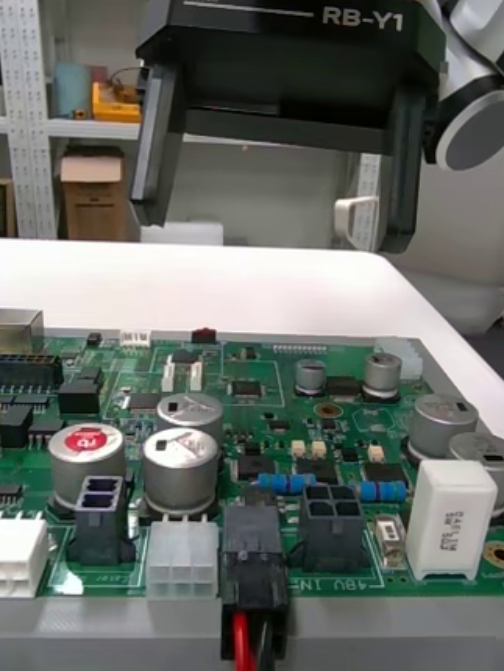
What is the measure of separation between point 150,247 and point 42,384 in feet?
2.861

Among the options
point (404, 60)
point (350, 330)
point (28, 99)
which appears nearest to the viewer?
point (404, 60)

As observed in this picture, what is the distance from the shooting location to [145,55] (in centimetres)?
24.9

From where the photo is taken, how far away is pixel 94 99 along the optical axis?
109.15 inches

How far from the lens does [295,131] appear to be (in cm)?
27.7

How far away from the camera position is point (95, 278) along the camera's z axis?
864mm

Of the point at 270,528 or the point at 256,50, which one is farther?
the point at 256,50

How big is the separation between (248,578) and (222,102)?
0.716 ft

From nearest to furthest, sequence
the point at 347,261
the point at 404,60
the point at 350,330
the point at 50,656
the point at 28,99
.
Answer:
1. the point at 50,656
2. the point at 404,60
3. the point at 350,330
4. the point at 347,261
5. the point at 28,99

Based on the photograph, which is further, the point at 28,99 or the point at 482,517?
the point at 28,99

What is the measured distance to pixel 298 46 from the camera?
23.5 centimetres

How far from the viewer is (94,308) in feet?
2.455

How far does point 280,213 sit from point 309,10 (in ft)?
9.348

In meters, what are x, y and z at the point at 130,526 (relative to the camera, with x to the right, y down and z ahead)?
(-0.029, 0.046, 0.144)

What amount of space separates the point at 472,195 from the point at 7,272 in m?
1.421

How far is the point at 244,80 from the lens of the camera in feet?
0.848

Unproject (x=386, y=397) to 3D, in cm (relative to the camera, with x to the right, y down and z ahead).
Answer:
(4.6, 2.1, 20.7)

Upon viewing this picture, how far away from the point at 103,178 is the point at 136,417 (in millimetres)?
2631

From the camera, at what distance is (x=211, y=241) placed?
2745 millimetres

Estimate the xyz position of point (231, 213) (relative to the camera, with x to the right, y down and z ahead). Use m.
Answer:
(-0.096, -0.587, 3.021)

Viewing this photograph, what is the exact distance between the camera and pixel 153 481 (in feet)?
0.468

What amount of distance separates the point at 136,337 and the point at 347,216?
5.822 ft

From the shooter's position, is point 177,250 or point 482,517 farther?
point 177,250
